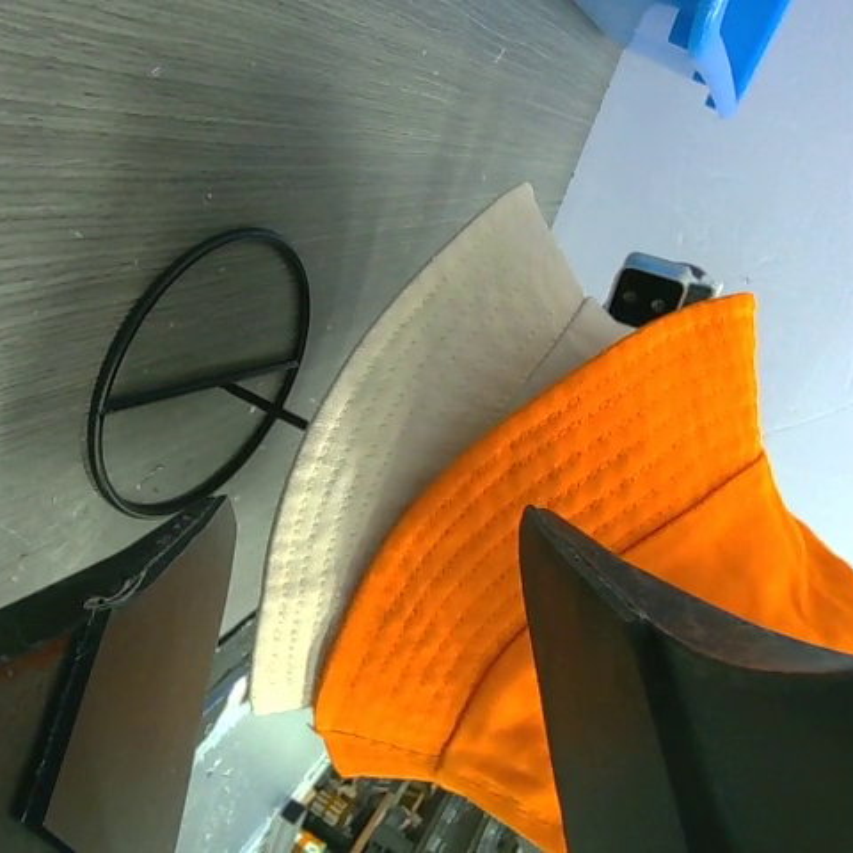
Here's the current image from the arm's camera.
### Please report the distance between the lens and the blue bin @ [709, 39]. Answer in centimetres.
33.1 centimetres

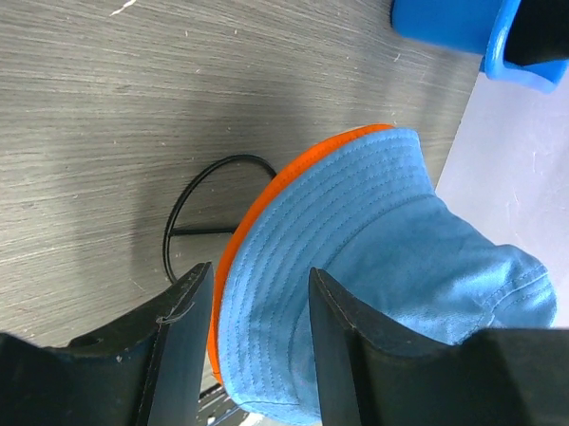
### Please report the distance between the lens and the blue hat @ [363, 217]. Answer in centimetres.
22.3 centimetres

